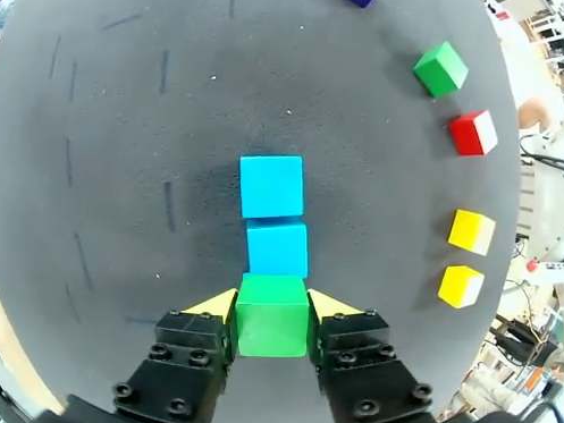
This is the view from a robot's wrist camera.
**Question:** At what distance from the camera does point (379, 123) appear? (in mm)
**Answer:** Approx. 147 mm

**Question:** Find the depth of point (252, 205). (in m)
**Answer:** Approx. 0.114 m

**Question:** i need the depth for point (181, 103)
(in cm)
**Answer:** Approx. 12.8 cm

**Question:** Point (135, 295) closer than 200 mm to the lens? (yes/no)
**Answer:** Yes

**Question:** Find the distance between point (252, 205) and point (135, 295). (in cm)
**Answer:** Approx. 11.6 cm

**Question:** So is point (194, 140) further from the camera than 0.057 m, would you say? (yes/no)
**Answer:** Yes

